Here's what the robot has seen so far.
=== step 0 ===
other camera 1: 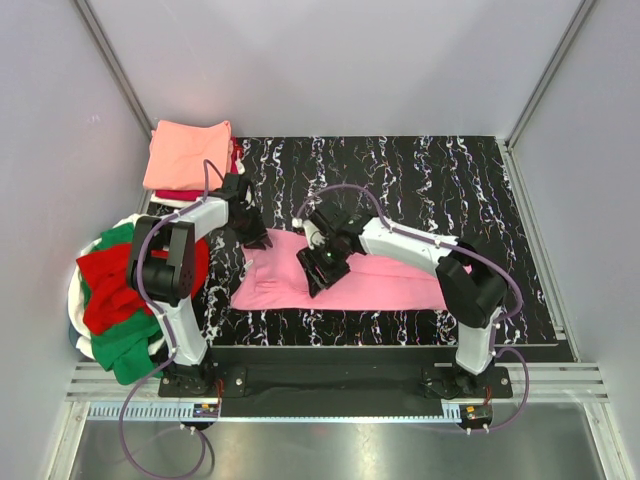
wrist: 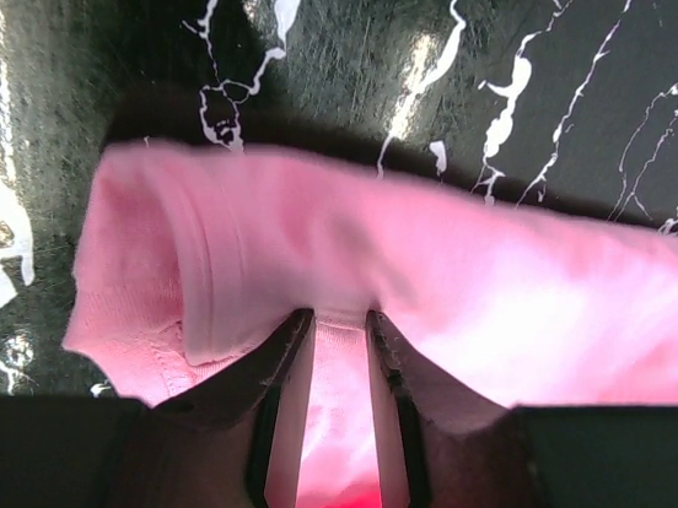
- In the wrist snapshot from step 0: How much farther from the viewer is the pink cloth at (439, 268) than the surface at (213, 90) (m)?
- around 0.039 m
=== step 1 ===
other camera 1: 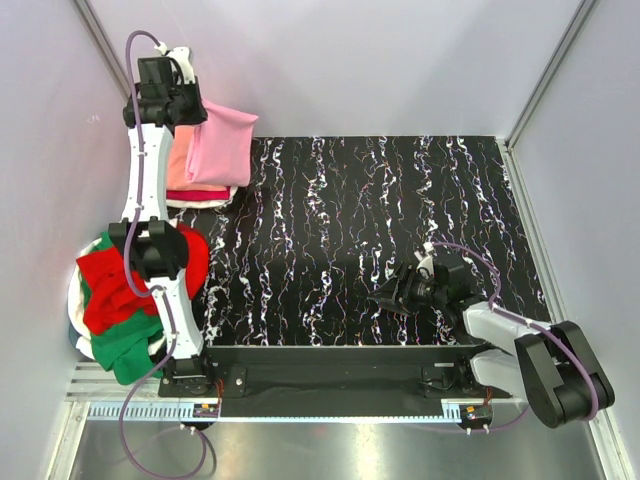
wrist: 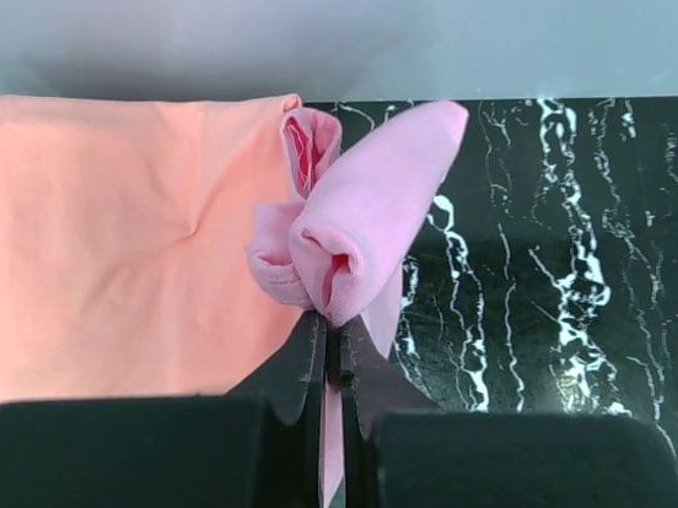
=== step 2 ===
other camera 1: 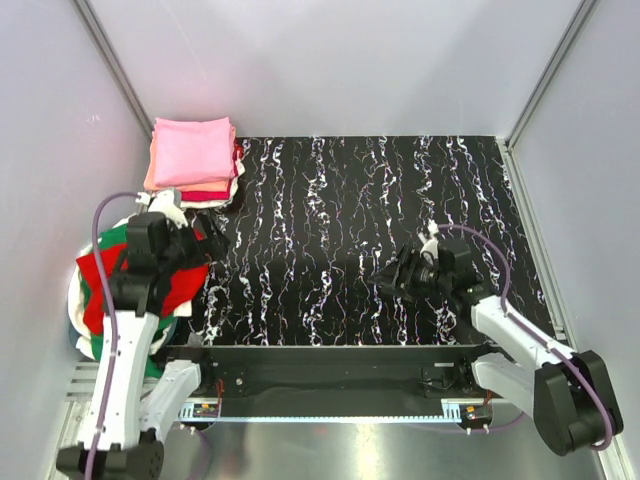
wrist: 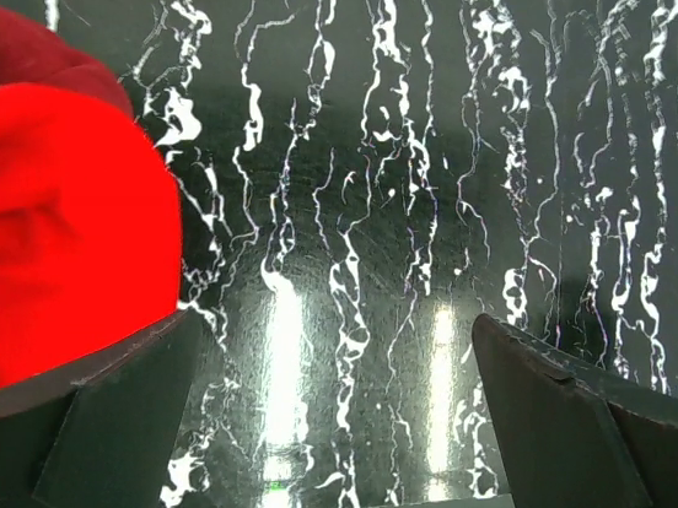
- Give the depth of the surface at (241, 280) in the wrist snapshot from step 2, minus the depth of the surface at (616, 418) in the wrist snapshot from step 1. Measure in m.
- 0.324 m
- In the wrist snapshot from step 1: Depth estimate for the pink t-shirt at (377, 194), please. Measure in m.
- around 0.138 m
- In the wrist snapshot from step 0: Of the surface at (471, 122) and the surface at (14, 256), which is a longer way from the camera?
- the surface at (471, 122)
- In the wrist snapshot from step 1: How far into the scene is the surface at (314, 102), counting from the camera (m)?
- around 0.464 m
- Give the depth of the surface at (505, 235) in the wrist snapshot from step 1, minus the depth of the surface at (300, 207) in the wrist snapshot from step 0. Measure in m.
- 0.342 m
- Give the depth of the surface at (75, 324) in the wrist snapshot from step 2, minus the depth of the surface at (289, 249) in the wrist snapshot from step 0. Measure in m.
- 0.107 m
